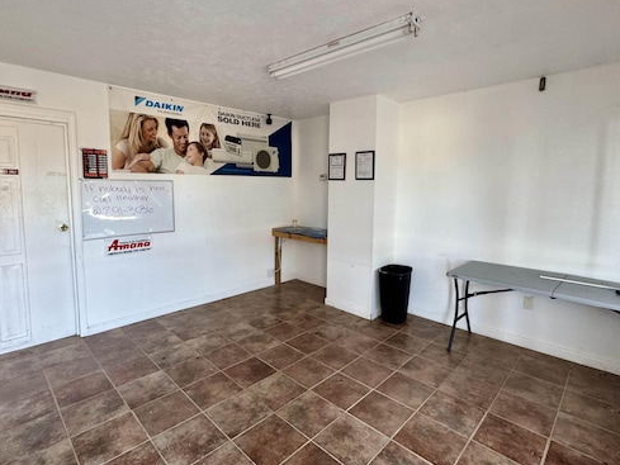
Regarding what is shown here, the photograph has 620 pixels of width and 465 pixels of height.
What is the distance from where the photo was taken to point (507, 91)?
3.13 m

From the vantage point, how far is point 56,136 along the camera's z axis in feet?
9.91

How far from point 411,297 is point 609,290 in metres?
1.83

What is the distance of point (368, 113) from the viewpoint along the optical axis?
11.8 feet

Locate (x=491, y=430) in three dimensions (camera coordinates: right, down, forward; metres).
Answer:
(1.15, 1.24, 2.18)

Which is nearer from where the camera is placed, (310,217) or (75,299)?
(75,299)

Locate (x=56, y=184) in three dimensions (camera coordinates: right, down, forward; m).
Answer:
(-2.39, -0.46, 3.07)

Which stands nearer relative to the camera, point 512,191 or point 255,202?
point 512,191

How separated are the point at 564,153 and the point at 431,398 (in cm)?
237

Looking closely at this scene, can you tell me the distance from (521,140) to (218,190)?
340cm

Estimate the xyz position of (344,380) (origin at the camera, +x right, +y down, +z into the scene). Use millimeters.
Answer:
(269, 1162, 2681)

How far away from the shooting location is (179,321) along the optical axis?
3746mm

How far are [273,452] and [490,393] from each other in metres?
1.66

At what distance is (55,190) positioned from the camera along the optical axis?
10.1ft

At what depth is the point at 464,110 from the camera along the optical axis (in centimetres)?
340

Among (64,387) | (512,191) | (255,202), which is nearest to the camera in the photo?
(64,387)

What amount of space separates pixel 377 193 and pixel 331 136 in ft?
3.03

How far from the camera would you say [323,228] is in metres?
4.94

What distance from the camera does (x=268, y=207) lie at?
4897 mm

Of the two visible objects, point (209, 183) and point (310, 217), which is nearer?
point (209, 183)

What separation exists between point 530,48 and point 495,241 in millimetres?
1767

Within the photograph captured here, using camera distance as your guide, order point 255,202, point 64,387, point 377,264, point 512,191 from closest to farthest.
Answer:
point 64,387, point 512,191, point 377,264, point 255,202

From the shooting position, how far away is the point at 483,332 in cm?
349
